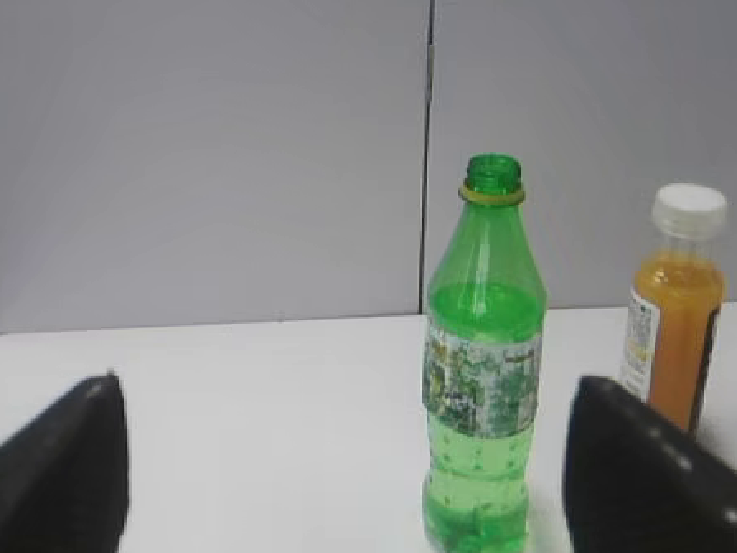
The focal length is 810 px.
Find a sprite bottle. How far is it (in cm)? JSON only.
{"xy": [487, 301], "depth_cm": 38.9}
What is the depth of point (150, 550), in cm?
45.8
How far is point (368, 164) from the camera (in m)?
0.640
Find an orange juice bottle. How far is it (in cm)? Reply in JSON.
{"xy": [678, 286], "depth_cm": 46.8}
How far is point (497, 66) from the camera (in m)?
0.616
